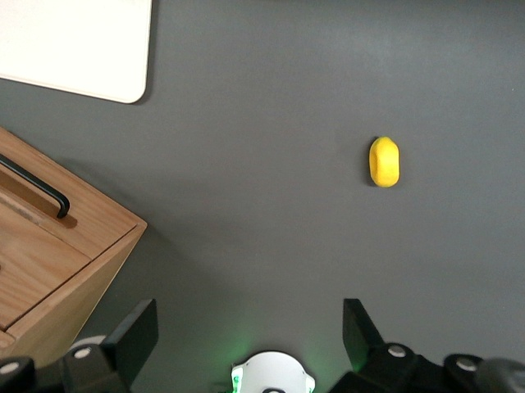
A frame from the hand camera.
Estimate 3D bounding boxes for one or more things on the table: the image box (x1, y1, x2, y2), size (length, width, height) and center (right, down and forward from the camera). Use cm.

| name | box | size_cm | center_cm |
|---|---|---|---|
| yellow oval object | [369, 137, 399, 187] | [7.8, 4.1, 5.2] | [20.0, -5.9, 52.5] |

